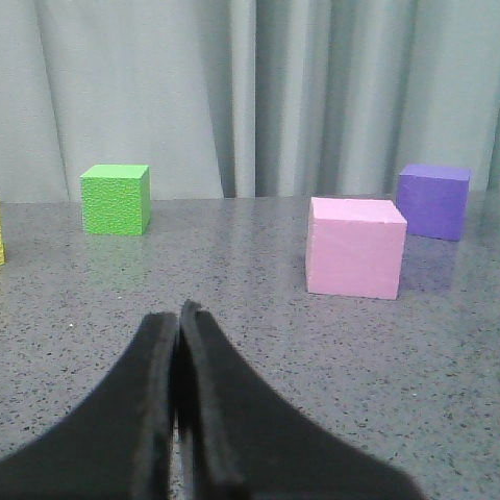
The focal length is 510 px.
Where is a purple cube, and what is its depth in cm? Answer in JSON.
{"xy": [431, 197], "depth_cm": 49.2}
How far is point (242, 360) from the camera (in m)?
0.09
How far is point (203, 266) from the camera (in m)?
0.44
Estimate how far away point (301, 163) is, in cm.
66.5
